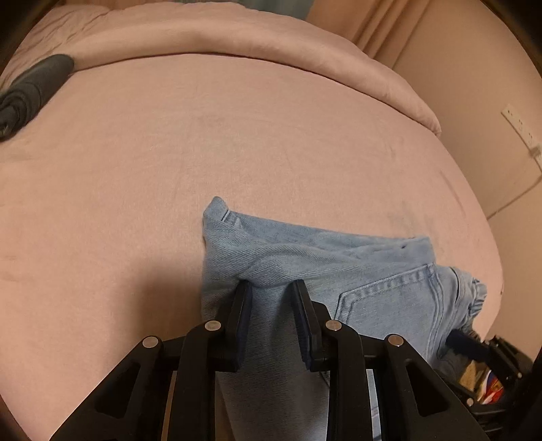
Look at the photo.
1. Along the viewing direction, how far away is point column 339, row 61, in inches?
14.5 in.
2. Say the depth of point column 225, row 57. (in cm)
30.9 cm.
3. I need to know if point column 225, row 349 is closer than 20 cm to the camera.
Yes.
